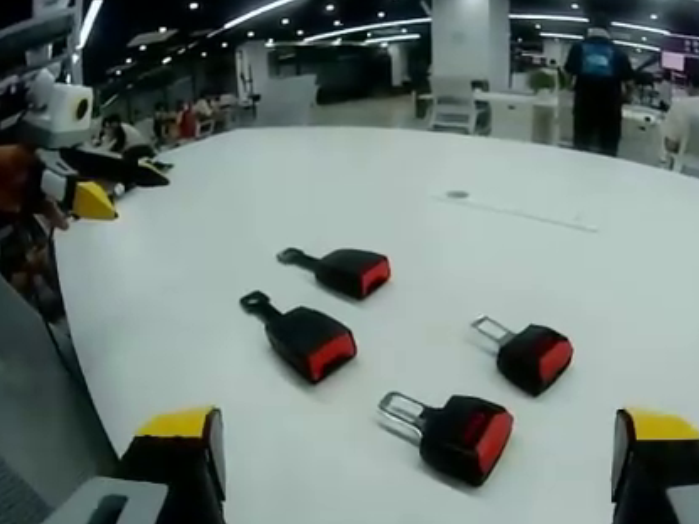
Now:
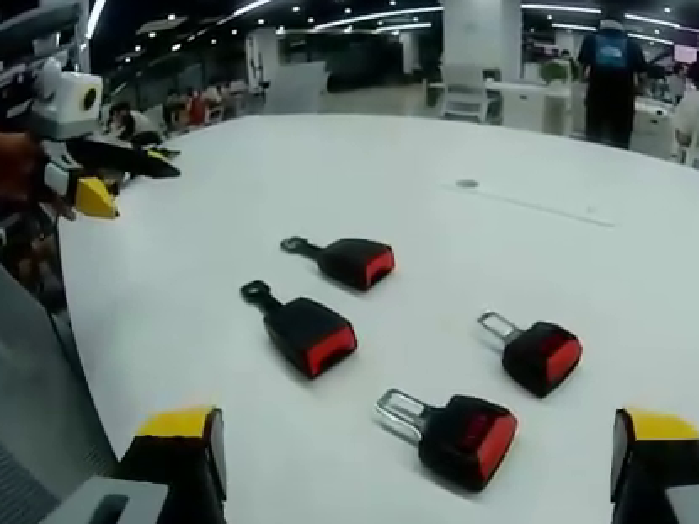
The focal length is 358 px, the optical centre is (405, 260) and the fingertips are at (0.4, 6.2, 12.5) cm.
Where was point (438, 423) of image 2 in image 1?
[438, 423]
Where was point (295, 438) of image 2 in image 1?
[298, 440]
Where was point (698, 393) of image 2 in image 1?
[688, 391]
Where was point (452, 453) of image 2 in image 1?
[452, 449]
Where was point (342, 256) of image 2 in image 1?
[338, 267]
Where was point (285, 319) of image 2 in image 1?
[286, 327]
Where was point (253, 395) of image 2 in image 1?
[254, 400]
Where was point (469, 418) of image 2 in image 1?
[467, 417]
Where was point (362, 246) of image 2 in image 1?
[358, 257]
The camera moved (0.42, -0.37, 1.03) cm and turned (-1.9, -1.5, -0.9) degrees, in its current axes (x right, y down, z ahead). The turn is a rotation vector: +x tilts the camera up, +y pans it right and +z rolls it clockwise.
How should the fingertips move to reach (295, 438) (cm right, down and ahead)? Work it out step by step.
Same point in image 1: (298, 440)
Lens distortion: significant, but it mostly cancels in the depth
Without the rotation = (298, 440) rotated by (1.9, 1.5, 0.9) degrees = (307, 423)
Disparity in y = 423 - 438 = -15 px
Pixels from centre = 423 - 260 = 163 px
Depth = (focal length * move down - pixels from centre * move ahead) / disparity = (358 * (-0.37) - 163 * 1.03) / (-15) = (-132.46 - 167.89) / (-15) = -300.35 / (-15) = 20.0 cm
Right of the camera: about -7.0 cm
Down from the camera: about 11.4 cm
Offset = (right, down, depth) - fingertips = (-7.0, 11.4, 20.0) - (0.4, 6.2, 12.5) = (-7.4, 5.2, 7.5) cm
Would the fingertips close on that exact spot? no
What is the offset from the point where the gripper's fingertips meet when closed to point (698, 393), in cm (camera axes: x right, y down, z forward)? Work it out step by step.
Same point in image 1: (688, 391)
Lens distortion: too large to triangulate
Depth by eye: about 20.7 cm
Right of the camera: about 24.3 cm
Down from the camera: about 11.1 cm
Offset = (right, down, depth) - fingertips = (24.3, 11.1, 20.7) - (0.4, 6.2, 12.5) = (23.9, 4.9, 8.2) cm
Would the fingertips close on that exact spot? no
